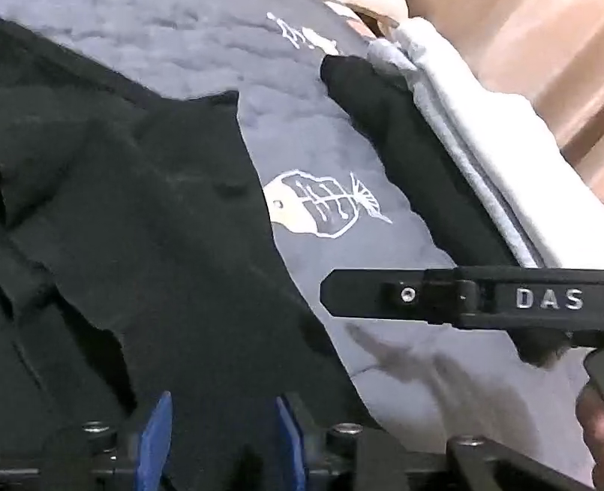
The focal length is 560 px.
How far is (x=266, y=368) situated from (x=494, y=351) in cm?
24.2

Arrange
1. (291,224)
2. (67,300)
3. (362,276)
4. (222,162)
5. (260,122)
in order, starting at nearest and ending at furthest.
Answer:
(67,300) → (362,276) → (222,162) → (291,224) → (260,122)

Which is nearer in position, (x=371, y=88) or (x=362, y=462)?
(x=362, y=462)

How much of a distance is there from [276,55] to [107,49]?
0.21m

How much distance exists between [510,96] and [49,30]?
1.675 ft

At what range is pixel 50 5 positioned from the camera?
344 millimetres

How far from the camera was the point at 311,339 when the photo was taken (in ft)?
0.70

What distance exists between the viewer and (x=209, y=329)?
0.632 feet

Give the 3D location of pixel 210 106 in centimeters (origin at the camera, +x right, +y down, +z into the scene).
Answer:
(-4.8, -7.5, 29.5)

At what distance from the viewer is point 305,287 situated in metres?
0.30

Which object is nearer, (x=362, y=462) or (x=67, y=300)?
(x=362, y=462)

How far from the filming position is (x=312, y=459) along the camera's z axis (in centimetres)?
9.9

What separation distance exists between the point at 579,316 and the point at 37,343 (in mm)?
161

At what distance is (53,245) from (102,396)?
5.5 cm

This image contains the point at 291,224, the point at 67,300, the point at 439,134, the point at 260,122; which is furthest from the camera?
the point at 439,134

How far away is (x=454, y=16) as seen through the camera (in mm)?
1472

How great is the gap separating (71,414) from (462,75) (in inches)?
17.17

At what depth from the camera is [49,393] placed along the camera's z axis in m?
0.15

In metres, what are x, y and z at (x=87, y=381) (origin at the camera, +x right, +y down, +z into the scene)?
(-0.065, 0.042, 0.160)

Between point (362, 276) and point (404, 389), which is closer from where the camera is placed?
point (362, 276)

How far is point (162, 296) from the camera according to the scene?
0.606 feet

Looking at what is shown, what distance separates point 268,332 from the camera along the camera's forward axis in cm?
20.5

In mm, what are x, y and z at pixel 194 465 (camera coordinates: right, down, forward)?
(-33, 69, 166)
